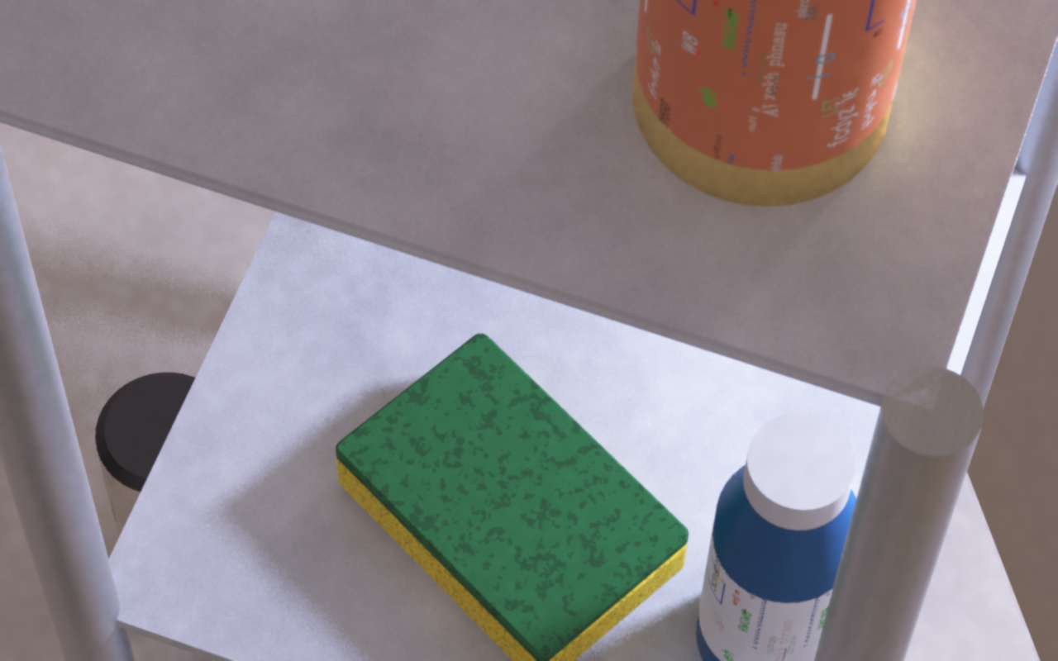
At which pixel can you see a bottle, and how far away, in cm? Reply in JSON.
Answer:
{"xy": [777, 544], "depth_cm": 81.2}

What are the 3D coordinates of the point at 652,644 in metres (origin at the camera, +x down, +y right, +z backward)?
(0.098, 0.039, -0.904)

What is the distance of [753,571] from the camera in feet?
2.70

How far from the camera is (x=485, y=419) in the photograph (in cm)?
91.3

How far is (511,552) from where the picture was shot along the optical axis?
89.1cm

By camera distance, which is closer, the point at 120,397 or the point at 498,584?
the point at 498,584

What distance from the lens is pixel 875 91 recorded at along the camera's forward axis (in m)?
0.62

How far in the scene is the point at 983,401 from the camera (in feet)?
3.74

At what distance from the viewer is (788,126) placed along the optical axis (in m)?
0.61

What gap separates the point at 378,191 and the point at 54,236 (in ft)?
2.29

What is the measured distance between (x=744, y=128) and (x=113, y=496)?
56.8 cm

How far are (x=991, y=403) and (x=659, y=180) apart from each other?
146.9 cm

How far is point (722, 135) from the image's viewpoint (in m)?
0.62

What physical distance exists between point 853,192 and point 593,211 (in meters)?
0.06

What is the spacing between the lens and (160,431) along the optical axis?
1117mm

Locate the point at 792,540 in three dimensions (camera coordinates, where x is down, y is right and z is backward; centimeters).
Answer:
(5.9, 7.4, -81.0)

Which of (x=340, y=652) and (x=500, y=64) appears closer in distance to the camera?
(x=500, y=64)

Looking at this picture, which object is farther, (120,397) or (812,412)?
(120,397)
